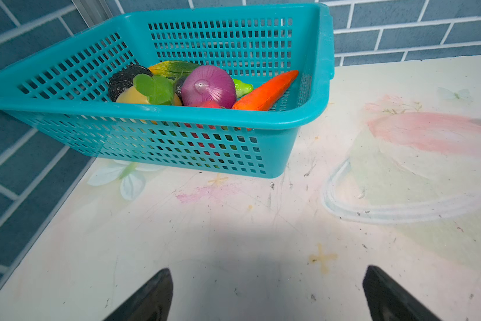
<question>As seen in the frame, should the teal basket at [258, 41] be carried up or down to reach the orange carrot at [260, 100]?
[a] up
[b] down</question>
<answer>[b] down</answer>
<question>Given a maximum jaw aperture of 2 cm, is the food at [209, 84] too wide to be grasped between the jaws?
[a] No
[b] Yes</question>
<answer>[b] Yes</answer>
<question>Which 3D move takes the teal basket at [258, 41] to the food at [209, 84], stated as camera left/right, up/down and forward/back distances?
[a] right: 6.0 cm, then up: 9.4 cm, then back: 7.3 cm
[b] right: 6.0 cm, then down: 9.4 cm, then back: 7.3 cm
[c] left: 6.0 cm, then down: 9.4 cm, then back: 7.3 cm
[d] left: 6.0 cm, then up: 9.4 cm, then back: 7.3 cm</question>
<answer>[c] left: 6.0 cm, then down: 9.4 cm, then back: 7.3 cm</answer>
